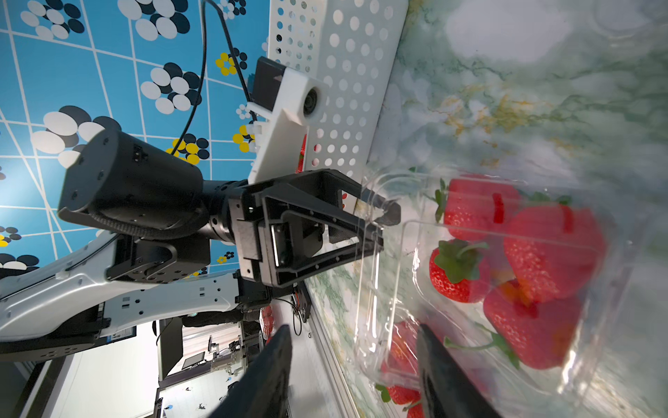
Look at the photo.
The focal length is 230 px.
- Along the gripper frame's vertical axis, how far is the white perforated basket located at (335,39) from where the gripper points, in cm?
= up by 11.7
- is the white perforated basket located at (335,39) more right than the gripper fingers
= No
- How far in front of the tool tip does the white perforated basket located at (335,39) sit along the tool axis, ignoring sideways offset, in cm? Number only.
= 17.8
